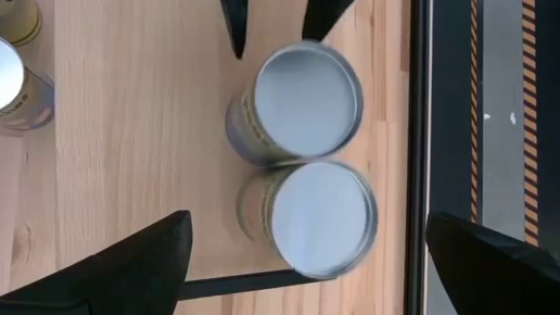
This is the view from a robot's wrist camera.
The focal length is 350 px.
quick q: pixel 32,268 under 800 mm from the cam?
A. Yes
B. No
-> A.
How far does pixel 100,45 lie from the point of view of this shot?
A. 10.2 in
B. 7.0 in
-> A.
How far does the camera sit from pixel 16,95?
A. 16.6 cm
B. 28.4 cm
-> B.
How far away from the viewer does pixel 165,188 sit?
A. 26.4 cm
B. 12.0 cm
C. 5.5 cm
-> A.
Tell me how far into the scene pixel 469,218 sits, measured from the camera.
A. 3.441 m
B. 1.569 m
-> B.
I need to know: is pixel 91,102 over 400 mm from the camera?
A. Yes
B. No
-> B.
